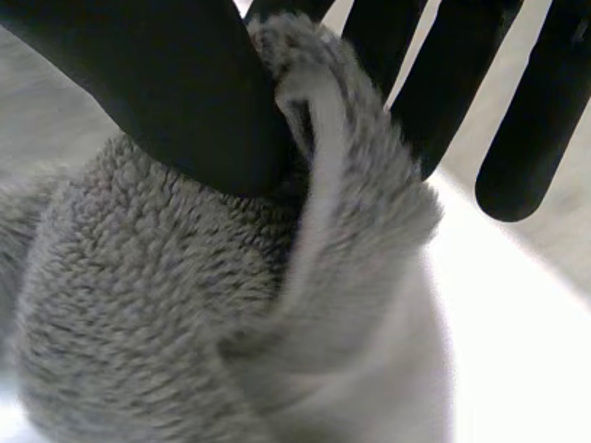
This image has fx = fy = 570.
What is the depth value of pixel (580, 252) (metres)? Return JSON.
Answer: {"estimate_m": 0.579}
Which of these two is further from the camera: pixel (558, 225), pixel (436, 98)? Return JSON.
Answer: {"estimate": "pixel (558, 225)"}
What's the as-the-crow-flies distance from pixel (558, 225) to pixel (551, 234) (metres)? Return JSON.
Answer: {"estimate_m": 0.013}
